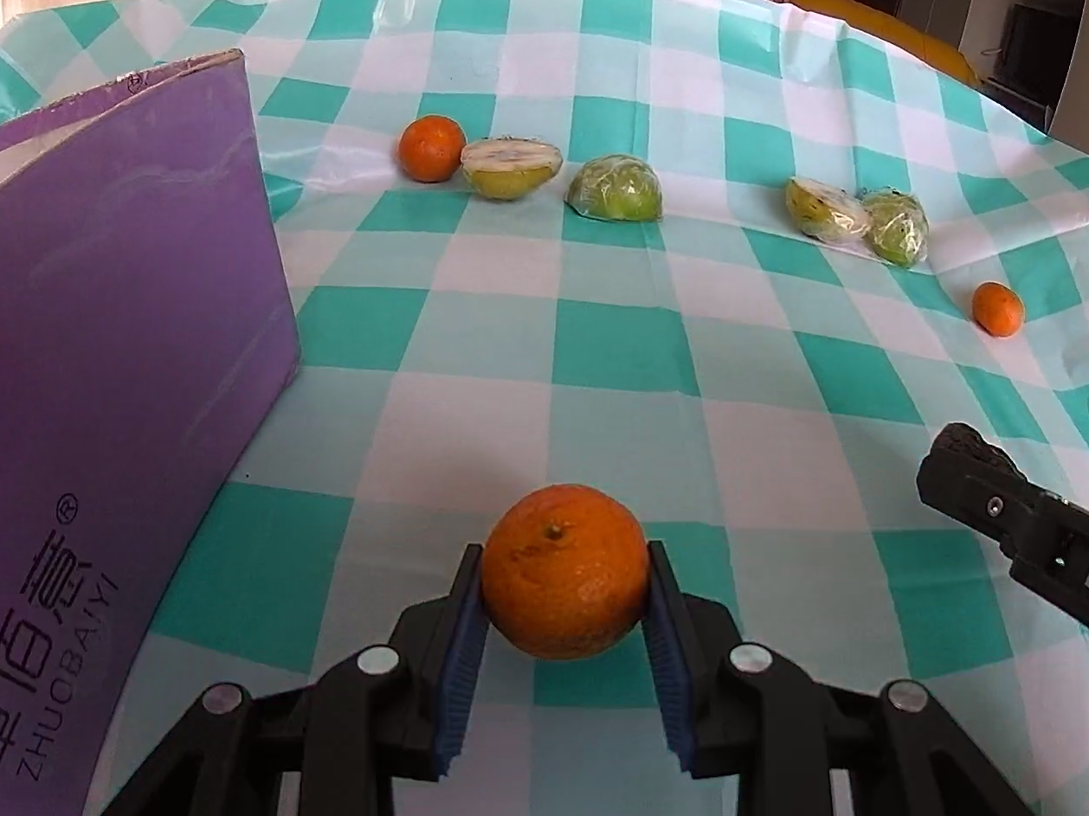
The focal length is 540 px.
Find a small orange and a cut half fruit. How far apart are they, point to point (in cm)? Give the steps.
Small orange: at (567, 553), depth ≈ 9.9 cm
Cut half fruit: at (499, 166), depth ≈ 27.1 cm
Difference in the image plane ≈ 17.5 cm
Depth difference = 27.1 - 9.9 = 17.2 cm
Distance = sqrt(difference in the image plane^2 + depth difference^2) = sqrt(17.5^2 + 17.2^2) = 24.5 cm
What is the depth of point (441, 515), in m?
0.152
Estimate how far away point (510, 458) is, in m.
0.169
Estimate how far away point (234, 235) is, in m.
0.124
